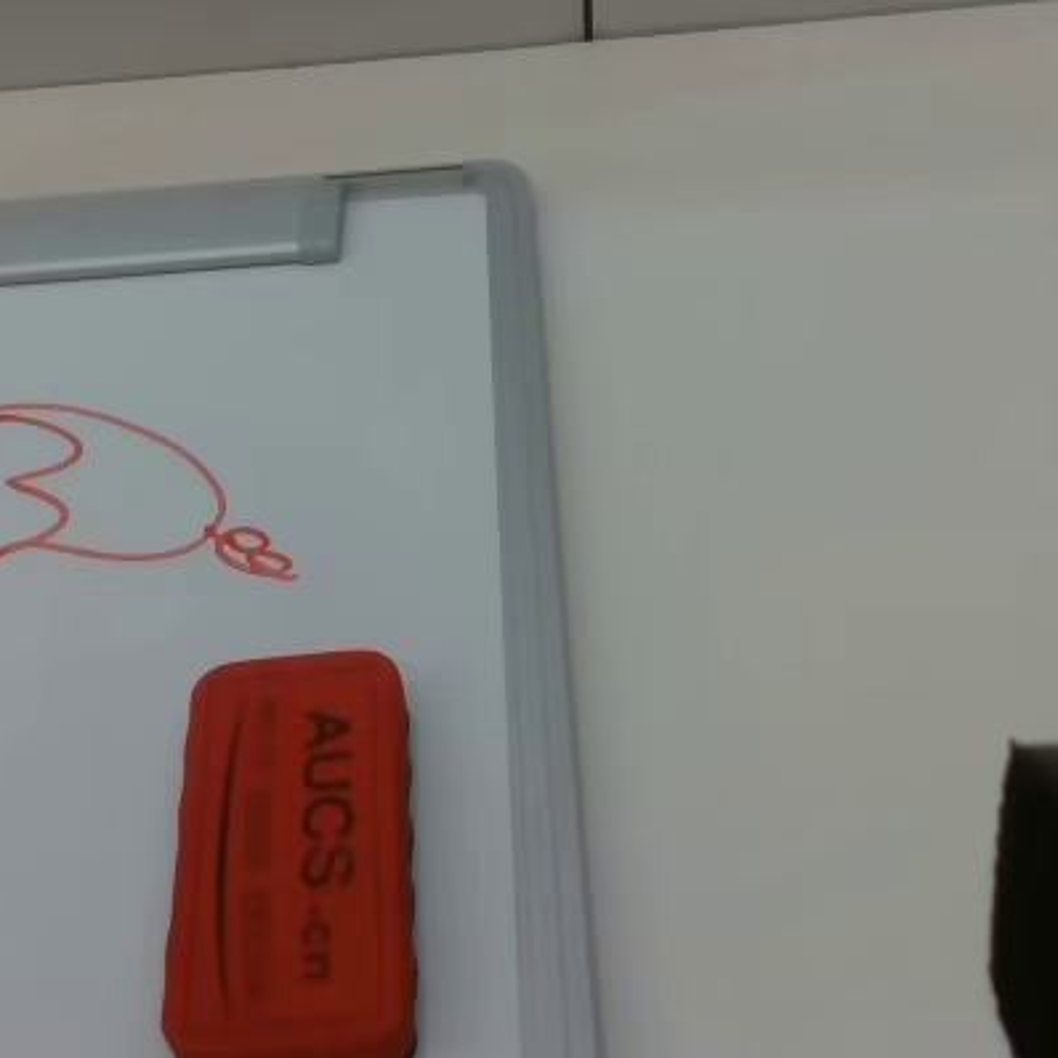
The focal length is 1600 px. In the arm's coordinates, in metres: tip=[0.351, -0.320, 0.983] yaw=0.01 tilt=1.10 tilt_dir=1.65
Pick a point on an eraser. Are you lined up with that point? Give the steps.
Eraser: at (293, 889)
Where the gripper would land if lowered straight down: below the image
Offset right in the image ~ -0.063 m
Offset up in the image ~ 0.109 m
Image right, in the arm's axes = (cos(yaw), sin(yaw)) = (cos(0.01), sin(0.01)) = (1.000, 0.010)
Image up, in the arm's axes = (-sin(yaw), cos(yaw)) = (-0.010, 1.000)
Move = offset right * image right + offset up * image up = -0.063 * (1.000, 0.010) + 0.109 * (-0.010, 1.000) = (-0.064, 0.108) m
Target = tip + move = (0.351, -0.320) + (-0.064, 0.108) = (0.287, -0.212) m
Distance to move = sqrt((-0.064)**2 + 0.108**2) = 0.126 m
Lined up (within 0.02 m)? 0.126 >= 0.02, so no
